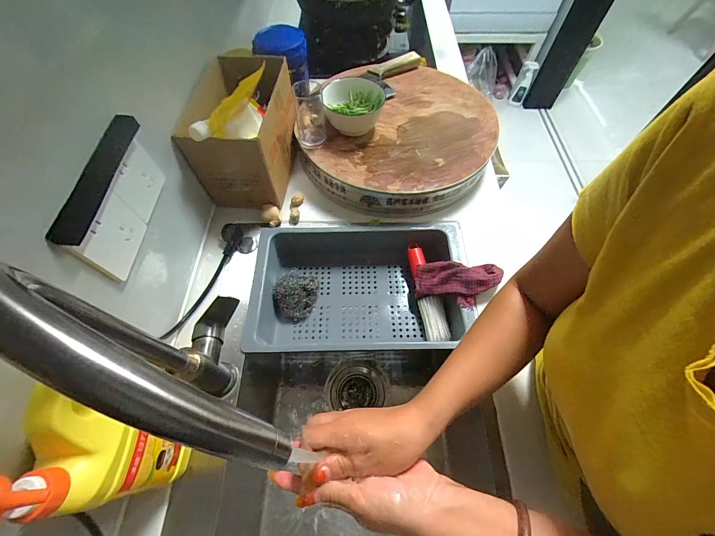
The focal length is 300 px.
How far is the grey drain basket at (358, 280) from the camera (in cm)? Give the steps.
Edges: (245, 316), (476, 311)
Physical size ≈ 43.7 cm
Size in the image = √((476 − 245)² + (316 − 311)²) = 231 px
Depth = focal length × physical size / size in the image = 300 × 43.7 / 231 = 56.8 cm
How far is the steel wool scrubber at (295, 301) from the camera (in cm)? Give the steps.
Edges: (294, 272), (294, 323)
Physical size ≈ 10.0 cm
Size in the image = 323 − 272 = 51 px
Depth = focal length × physical size / size in the image = 300 × 10.0 / 51 = 58.8 cm
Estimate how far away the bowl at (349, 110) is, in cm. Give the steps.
Edges: (322, 102), (385, 102)
Physical size ≈ 12.3 cm
Size in the image = 385 − 322 = 63 px
Depth = focal length × physical size / size in the image = 300 × 12.3 / 63 = 58.6 cm
